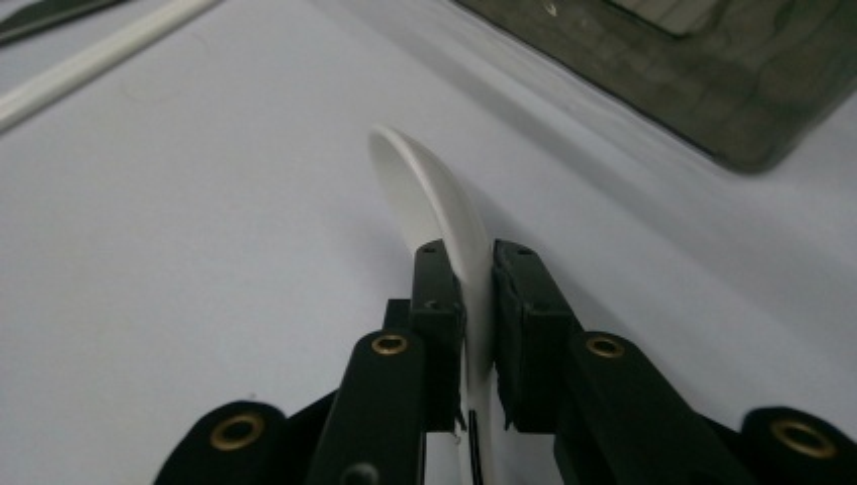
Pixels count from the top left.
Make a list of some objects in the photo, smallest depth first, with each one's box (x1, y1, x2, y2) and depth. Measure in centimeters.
- dark gray tray: [457, 0, 857, 172]; 11.3 cm
- white stick: [0, 0, 222, 131]; 19.1 cm

